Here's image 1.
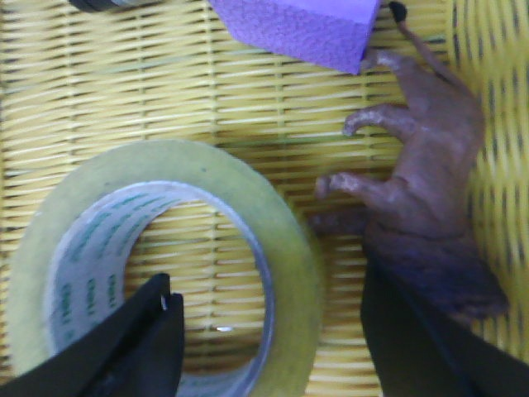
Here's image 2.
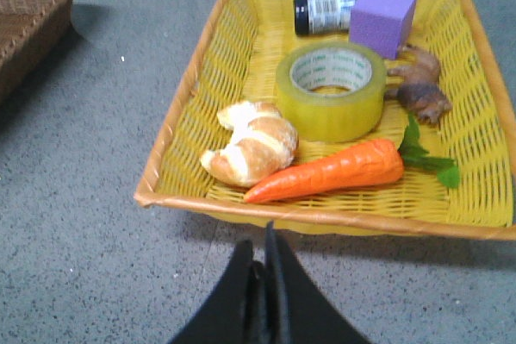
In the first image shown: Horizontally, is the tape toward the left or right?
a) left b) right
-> a
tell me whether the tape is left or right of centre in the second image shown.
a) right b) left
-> a
